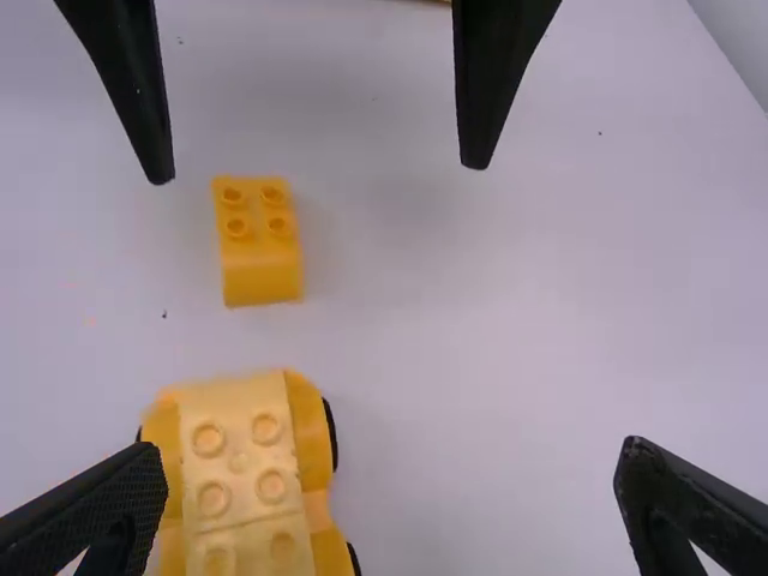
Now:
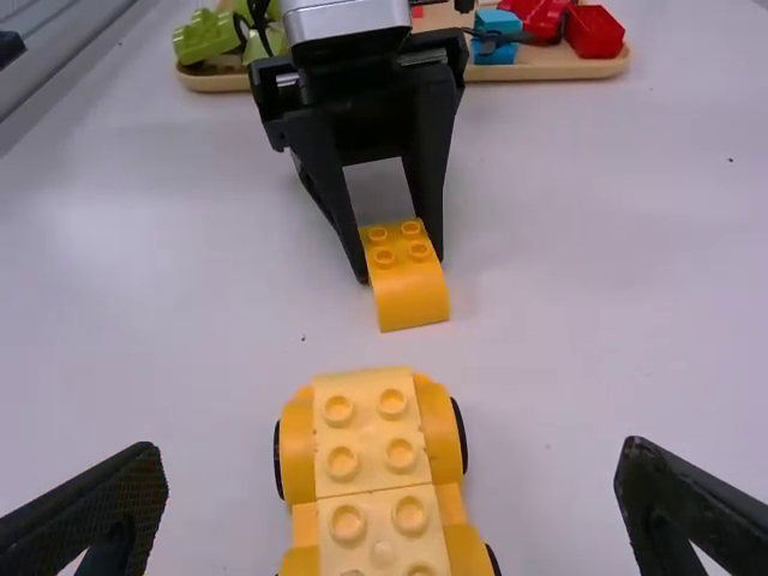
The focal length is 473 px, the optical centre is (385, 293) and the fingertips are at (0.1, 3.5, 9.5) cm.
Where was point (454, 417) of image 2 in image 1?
[325, 420]
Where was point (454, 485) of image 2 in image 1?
[322, 491]
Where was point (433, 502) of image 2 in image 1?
[304, 528]
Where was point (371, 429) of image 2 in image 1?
[242, 457]
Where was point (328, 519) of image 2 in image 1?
[197, 561]
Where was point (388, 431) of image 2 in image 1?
[260, 460]
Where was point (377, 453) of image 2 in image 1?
[249, 482]
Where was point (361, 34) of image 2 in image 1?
out of view
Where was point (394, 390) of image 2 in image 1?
[266, 414]
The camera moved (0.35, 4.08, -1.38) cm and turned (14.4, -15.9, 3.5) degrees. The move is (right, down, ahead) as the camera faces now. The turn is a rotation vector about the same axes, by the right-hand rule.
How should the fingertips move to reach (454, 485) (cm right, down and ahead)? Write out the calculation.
In image 1: (322, 491)
Lens distortion: small
Without the rotation = (322, 491) rotated by (-14.4, 15.9, -3.5) degrees = (474, 653)
Shift in y = 653 − 485 = 168 px
Pixels from centre = 653 − 293 = 360 px
Depth = (focal length × move down − pixels from centre × move ahead) ÷ shift = (473 × 4.08 − 360 × (-1.38)) ÷ 168 = (1929.84 − (-496.8)) ÷ 168 = 2426.64 ÷ 168 = 14.4 cm
Right of the camera = (x − centre x) × depth ÷ focal length = (454 − 385) × 14.4 ÷ 473 = 2.1 cm
Down from the camera = (y − centre y) × depth ÷ focal length = (485 − 293) × 14.4 ÷ 473 = 5.8 cm
Offset = (right, down, depth) − fingertips = (2.1, 5.8, 14.4) − (0.1, 3.5, 9.5) = (2.0, 2.3, 4.9) cm
Would closing now pinch that exact spot? no
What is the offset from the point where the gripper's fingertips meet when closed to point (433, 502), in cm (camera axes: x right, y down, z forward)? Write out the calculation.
In image 1: (304, 528)
Lens distortion: small
Without the rotation = (304, 528) rotated by (-14.4, 15.9, -3.5) degrees = (455, 701)
Shift in y = 701 − 502 = 199 px
Pixels from centre = 701 − 293 = 408 px
Depth = (focal length × move down − pixels from centre × move ahead) ÷ shift = (473 × 4.08 − 408 × (-1.38)) ÷ 199 = (1929.84 − (-563.04)) ÷ 199 = 2492.88 ÷ 199 = 12.5 cm
Right of the camera = (x − centre x) × depth ÷ focal length = (433 − 385) × 12.5 ÷ 473 = 1.3 cm
Down from the camera = (y − centre y) × depth ÷ focal length = (502 − 293) × 12.5 ÷ 473 = 5.5 cm
Offset = (right, down, depth) − fingertips = (1.3, 5.5, 12.5) − (0.1, 3.5, 9.5) = (1.2, 2.0, 3.0) cm
Would closing now pinch that exact spot? no
